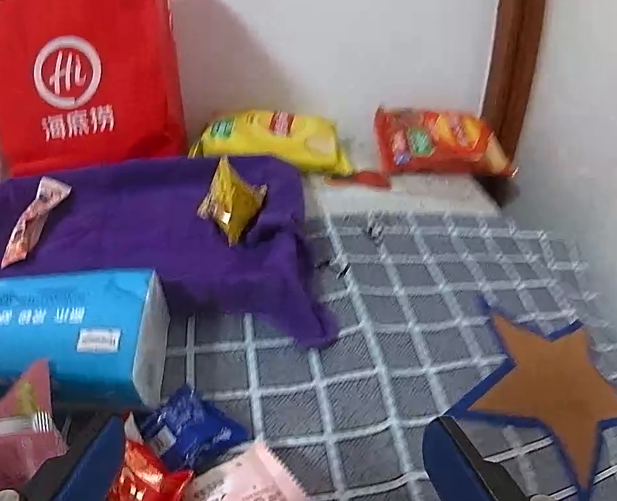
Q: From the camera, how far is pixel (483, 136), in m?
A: 0.526 m
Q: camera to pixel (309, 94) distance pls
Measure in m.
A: 0.549 m
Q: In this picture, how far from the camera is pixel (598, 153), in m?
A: 0.397 m
